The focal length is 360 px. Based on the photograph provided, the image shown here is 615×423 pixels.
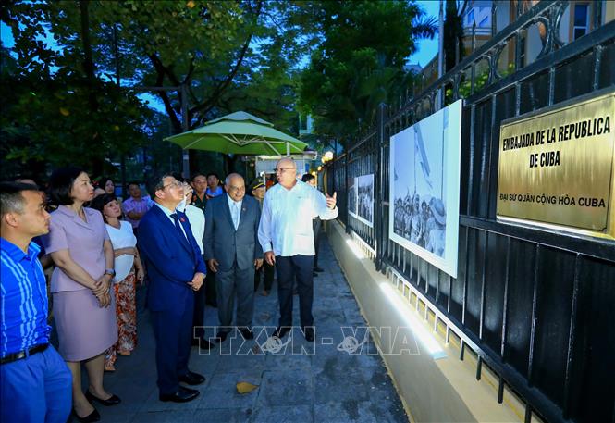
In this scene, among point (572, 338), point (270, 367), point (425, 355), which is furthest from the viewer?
point (270, 367)

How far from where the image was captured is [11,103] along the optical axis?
7004 mm

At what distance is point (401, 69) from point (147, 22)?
43.2 feet

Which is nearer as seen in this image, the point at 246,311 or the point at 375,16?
the point at 246,311

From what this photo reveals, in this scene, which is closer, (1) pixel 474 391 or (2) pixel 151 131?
(1) pixel 474 391

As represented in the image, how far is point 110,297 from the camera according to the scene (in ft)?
10.8

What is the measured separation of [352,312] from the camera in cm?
526

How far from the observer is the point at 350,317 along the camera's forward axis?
5086 mm

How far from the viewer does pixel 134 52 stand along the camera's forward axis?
1478 cm

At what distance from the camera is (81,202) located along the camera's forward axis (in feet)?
9.52

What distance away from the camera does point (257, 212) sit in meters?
4.52

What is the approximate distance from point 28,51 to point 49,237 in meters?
6.31

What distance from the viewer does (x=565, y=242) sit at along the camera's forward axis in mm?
1344

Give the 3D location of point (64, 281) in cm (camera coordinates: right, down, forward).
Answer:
(-193, 56, 288)

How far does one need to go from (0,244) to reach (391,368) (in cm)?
318

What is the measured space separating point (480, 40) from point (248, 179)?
22414mm

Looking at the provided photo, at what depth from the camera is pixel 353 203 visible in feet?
21.1

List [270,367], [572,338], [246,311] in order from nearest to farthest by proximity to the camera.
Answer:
[572,338] < [270,367] < [246,311]

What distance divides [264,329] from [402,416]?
2201mm

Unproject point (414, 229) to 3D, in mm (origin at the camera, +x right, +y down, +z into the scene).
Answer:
(899, 147, 3041)

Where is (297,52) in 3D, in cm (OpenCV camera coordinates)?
(-45, -707, 1614)

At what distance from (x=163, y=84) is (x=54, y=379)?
16.6m

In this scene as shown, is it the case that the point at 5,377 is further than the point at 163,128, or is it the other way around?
the point at 163,128
